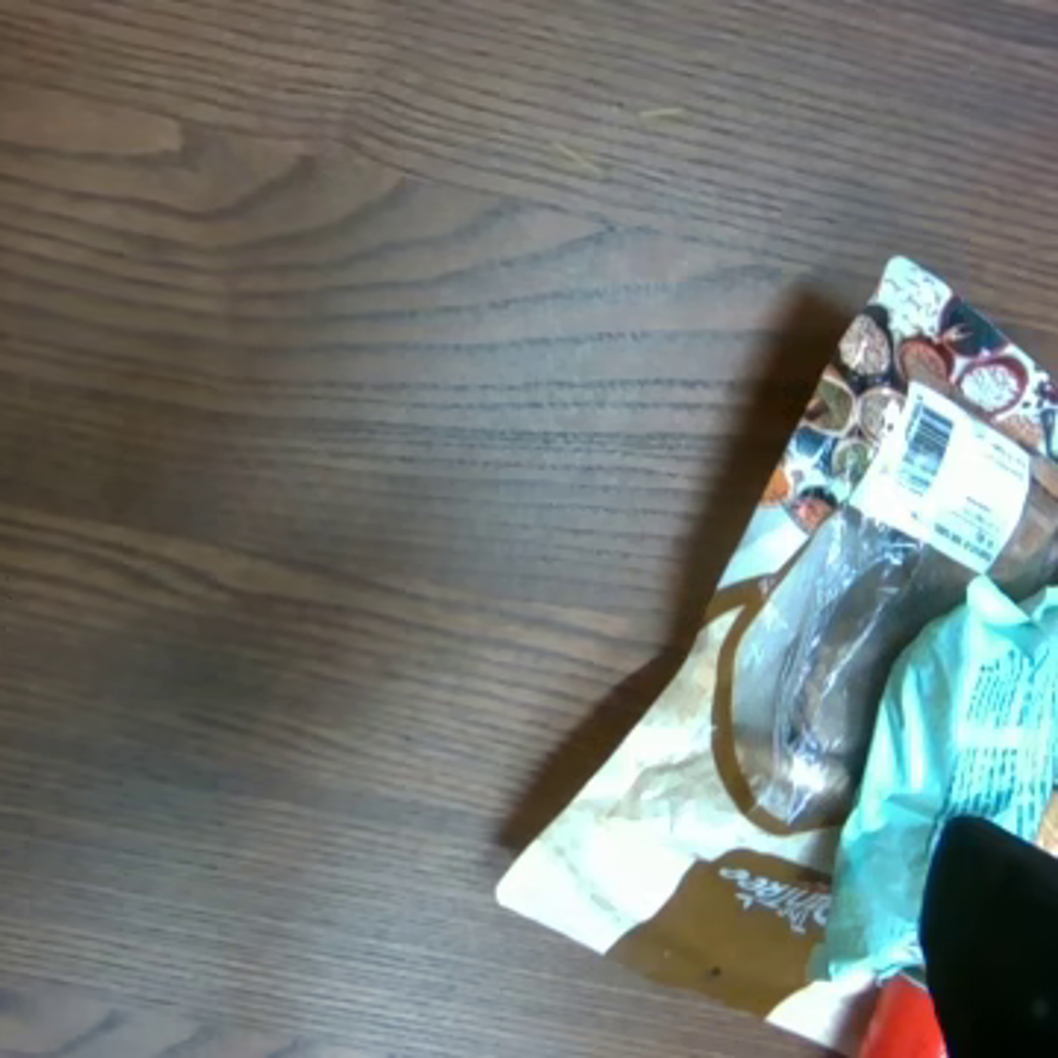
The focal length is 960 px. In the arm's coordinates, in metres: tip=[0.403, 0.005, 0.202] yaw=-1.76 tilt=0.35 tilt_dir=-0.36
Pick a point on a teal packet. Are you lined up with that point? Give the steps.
Teal packet: pixel (983, 677)
Going straight down, the gripper lands at: (367, 564)
Gap right in the image ≈ 0.169 m
Gap up in the image ≈ -0.023 m
Image right, in the arm's axes = (cos(yaw), sin(yaw)) = (cos(-1.76), sin(-1.76)) = (-0.188, -0.982)
Image up, in the arm's axes = (-sin(yaw), cos(yaw)) = (0.982, -0.188)
Move = gap right · image right + gap up · image up = 0.169 · (-0.188, -0.982) + (-0.023) · (0.982, -0.188) = (-0.054, -0.162) m
New position = tip + move = (0.403, 0.005) + (-0.054, -0.162) = (0.349, -0.157) m
Length of the move = √((-0.054)² + (-0.162)²) = 0.171 m
Lined up (within 0.02 m)? 0.171 ≥ 0.02, so no
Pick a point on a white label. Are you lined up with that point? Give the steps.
White label: pixel (944, 483)
Going straight down, the gripper lands at: (367, 564)
Gap right in the image ≈ 0.162 m
Gap up in the image ≈ 0.030 m
Image right, in the arm's axes = (cos(yaw), sin(yaw)) = (cos(-1.76), sin(-1.76)) = (-0.188, -0.982)
Image up, in the arm's axes = (-sin(yaw), cos(yaw)) = (0.982, -0.188)
Move = gap right · image right + gap up · image up = 0.162 · (-0.188, -0.982) + 0.030 · (0.982, -0.188) = (-0.001, -0.165) m
New position = tip + move = (0.403, 0.005) + (-0.001, -0.165) = (0.402, -0.160) m
Length of the move = √((-0.001)² + (-0.165)²) = 0.165 m
Lined up (within 0.02 m)? 0.165 ≥ 0.02, so no
